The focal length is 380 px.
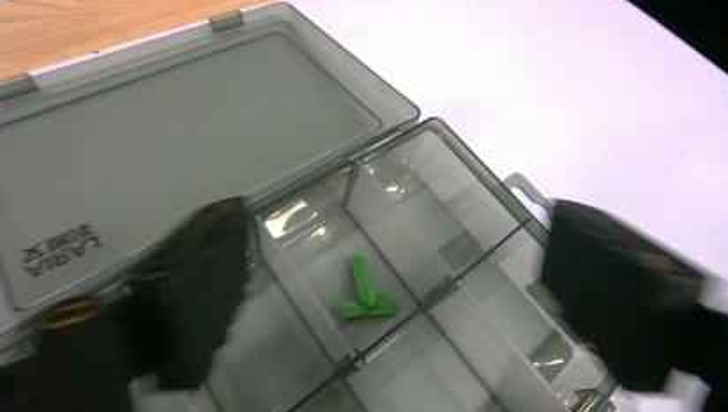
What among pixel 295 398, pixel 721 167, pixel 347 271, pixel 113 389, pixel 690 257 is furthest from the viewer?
pixel 721 167

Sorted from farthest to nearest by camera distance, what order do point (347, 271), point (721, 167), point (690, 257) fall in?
point (721, 167) > point (690, 257) > point (347, 271)

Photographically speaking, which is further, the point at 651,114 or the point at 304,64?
the point at 651,114

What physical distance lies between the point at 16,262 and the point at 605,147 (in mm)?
316

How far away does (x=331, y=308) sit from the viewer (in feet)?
0.57

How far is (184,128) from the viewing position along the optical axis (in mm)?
196

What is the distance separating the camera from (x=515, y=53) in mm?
282

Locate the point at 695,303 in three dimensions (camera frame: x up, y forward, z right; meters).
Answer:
(-0.015, 0.061, 0.053)

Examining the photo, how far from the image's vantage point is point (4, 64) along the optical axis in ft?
0.73

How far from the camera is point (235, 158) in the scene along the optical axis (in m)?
0.19

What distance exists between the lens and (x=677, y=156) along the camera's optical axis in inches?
10.19

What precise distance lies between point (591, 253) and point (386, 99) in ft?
0.49

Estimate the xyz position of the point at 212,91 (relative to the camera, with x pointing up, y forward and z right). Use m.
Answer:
(0.064, 0.211, -0.084)

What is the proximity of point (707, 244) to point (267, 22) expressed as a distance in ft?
0.98

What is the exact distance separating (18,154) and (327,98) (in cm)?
14.9

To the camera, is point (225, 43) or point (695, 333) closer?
point (695, 333)

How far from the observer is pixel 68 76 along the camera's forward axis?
20.2cm

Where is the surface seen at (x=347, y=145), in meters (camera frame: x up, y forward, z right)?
(0.031, 0.197, -0.009)

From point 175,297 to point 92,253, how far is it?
0.12 m

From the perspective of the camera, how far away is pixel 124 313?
0.197ft

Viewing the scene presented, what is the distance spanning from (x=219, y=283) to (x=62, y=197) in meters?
0.14

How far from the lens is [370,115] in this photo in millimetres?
207

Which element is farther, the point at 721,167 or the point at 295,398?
the point at 721,167
